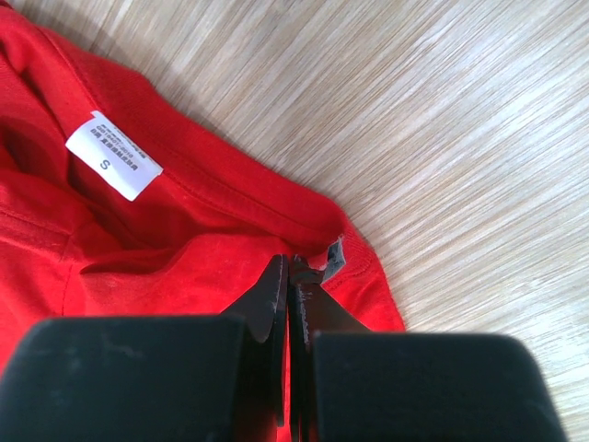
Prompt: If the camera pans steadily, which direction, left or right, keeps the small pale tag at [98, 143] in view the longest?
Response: left

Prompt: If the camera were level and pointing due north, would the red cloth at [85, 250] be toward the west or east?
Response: west

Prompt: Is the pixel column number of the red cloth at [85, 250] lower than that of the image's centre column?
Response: yes

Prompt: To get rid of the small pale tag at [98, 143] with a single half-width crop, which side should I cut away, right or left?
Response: left

